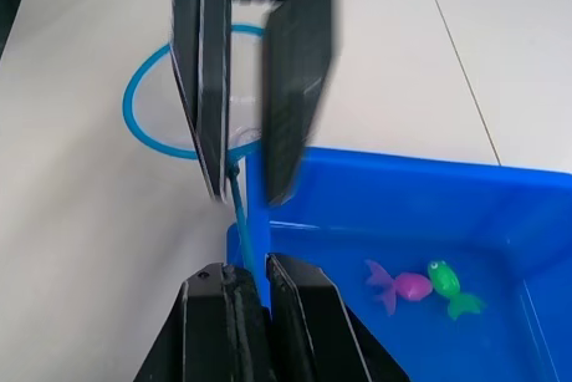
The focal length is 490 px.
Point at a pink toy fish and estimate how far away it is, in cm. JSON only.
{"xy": [410, 285], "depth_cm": 27.1}
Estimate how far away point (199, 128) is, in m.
0.111
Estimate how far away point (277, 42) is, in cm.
10.9
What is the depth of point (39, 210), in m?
0.287
